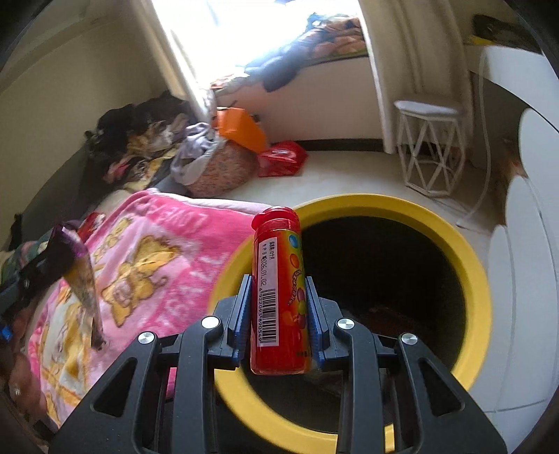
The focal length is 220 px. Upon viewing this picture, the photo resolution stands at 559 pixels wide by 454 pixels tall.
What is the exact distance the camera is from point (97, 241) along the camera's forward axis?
0.64 m

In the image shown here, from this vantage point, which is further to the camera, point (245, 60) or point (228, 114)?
point (245, 60)

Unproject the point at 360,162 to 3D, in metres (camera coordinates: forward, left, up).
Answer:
(1.241, -0.515, 0.423)

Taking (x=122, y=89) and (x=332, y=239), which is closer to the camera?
(x=332, y=239)

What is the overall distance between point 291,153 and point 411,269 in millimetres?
1331

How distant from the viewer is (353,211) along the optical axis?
0.802ft

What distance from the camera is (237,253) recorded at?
9.33 inches

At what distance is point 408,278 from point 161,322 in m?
0.34

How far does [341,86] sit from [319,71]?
0.538ft

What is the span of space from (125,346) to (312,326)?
0.31 m

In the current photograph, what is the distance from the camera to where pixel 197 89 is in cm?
143.4

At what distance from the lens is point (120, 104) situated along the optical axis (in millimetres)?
1627

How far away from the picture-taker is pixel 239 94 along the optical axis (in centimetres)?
144.0

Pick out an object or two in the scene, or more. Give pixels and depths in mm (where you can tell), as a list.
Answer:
- yellow bin [468,265]
- red candy tube [280,300]: 96 mm
- wrapper [86,283]

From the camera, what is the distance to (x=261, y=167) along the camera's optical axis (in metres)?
1.48

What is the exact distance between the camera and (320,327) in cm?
7.9

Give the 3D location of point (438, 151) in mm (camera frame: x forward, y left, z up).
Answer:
(664, -668, 327)
